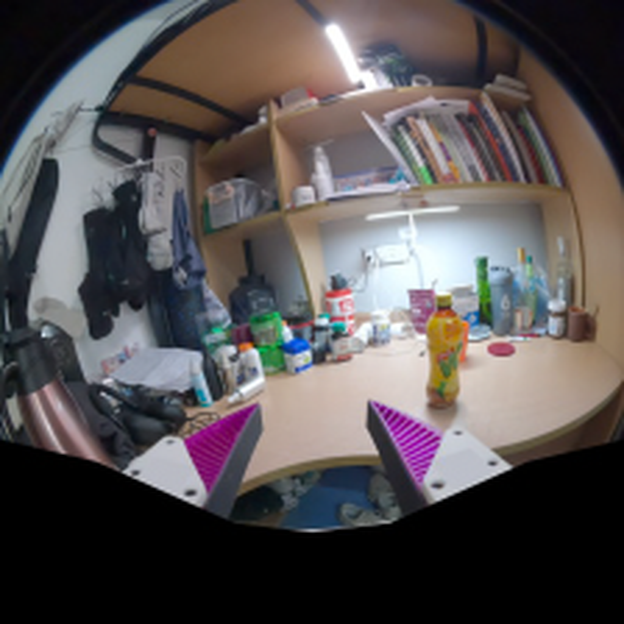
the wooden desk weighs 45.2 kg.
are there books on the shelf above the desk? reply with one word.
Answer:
yes
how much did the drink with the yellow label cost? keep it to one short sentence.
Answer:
i can't tell what it cost from the photo.
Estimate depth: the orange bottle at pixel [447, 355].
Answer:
It's about 366 mm away.
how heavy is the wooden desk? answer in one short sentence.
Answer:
the wooden desk weighs 45.2 kg.
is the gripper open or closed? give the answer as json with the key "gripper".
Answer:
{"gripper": "open"}
